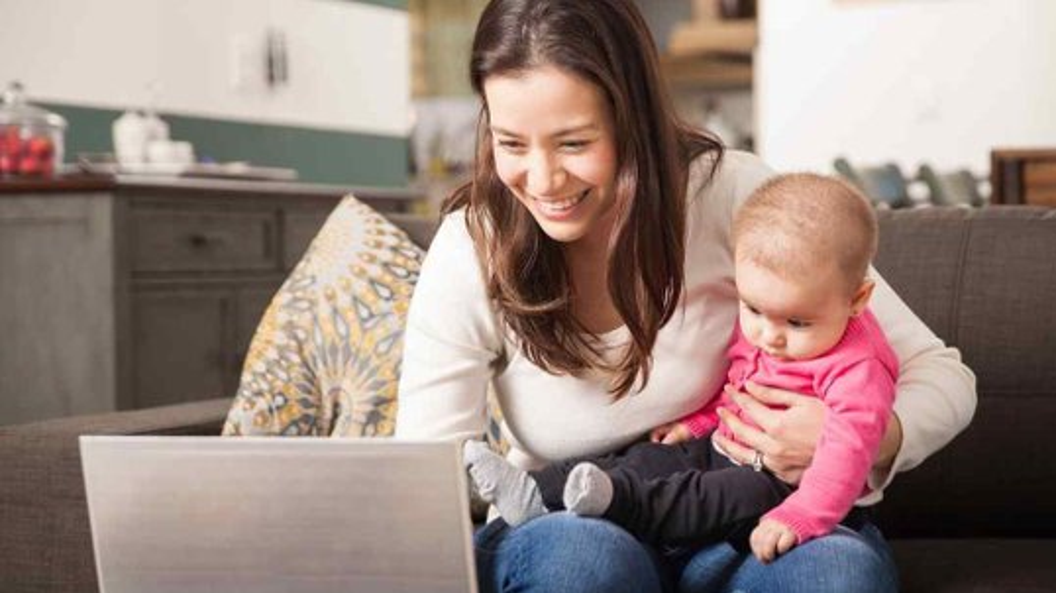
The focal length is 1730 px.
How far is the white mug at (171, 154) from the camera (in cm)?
413.7
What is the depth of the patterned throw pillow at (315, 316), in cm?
233.2
